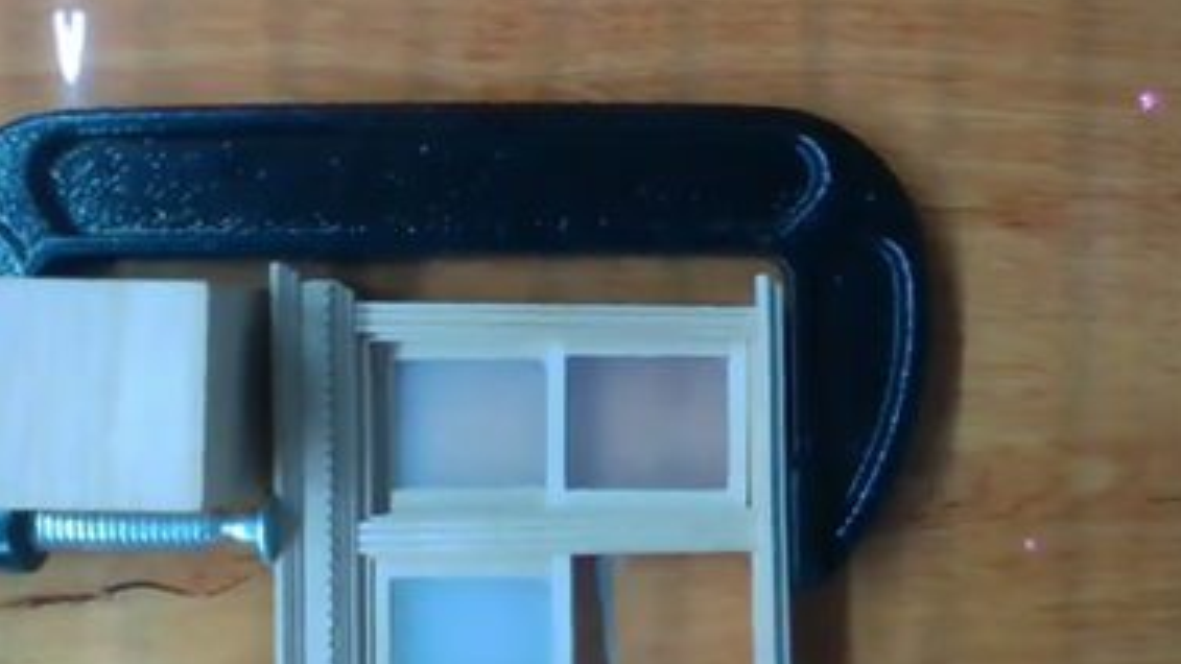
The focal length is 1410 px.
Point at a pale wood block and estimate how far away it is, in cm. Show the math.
Position in the image: (120, 358)
Endpoints: (120, 508), (125, 280)
Size in pixels = √((125 - 120)² + (508 - 280)²) = 228 px
Actual size ≈ 6.0 cm
Depth = focal length × actual size / size in pixels = 1410 × 6.0 / 228 = 37.1 cm
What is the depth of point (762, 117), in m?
0.417
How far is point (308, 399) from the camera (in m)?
0.408
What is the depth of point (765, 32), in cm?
42.9
